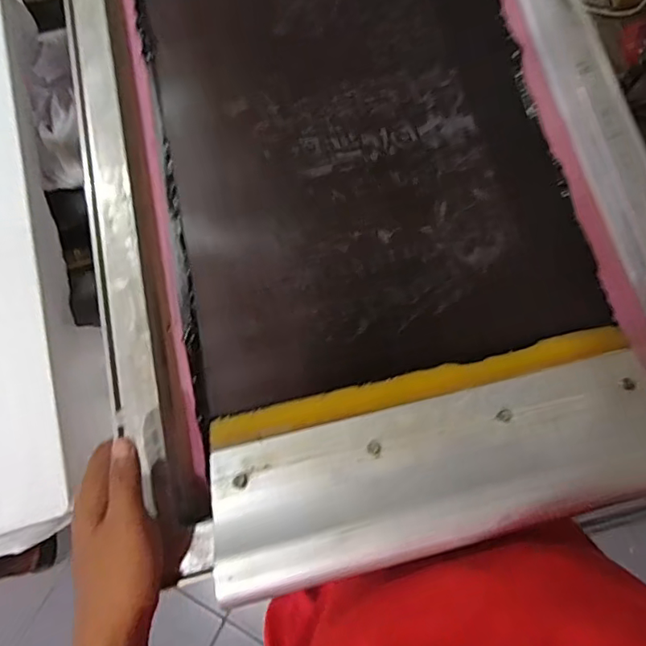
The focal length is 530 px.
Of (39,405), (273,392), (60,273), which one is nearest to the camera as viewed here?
(273,392)

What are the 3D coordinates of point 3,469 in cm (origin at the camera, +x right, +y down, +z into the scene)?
(-29.3, 13.0, 52.6)

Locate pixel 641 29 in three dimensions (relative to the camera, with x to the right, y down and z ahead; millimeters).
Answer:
(934, -860, 1392)

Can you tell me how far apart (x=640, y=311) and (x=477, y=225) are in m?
0.152

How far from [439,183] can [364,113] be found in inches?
3.81

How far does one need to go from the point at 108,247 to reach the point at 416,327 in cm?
25.7

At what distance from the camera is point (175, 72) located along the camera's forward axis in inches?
18.64

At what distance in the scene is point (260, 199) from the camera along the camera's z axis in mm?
452

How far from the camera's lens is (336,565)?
359mm

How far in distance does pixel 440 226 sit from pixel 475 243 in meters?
0.033

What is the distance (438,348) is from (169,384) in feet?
0.710

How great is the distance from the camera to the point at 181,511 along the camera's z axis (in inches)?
16.16

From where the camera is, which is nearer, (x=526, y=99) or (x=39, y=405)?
(x=526, y=99)

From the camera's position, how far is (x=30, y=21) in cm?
66.2

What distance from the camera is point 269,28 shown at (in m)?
0.480

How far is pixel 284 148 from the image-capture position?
0.455 metres

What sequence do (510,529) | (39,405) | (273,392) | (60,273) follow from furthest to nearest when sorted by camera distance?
1. (60,273)
2. (39,405)
3. (273,392)
4. (510,529)

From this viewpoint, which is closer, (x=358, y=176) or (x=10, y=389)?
(x=358, y=176)

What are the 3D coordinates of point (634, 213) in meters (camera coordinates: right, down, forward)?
(0.263, -0.093, 0.421)

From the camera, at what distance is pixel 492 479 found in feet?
1.214

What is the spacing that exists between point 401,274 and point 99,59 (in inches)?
12.68

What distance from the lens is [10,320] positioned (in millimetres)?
543

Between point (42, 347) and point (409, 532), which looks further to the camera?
point (42, 347)
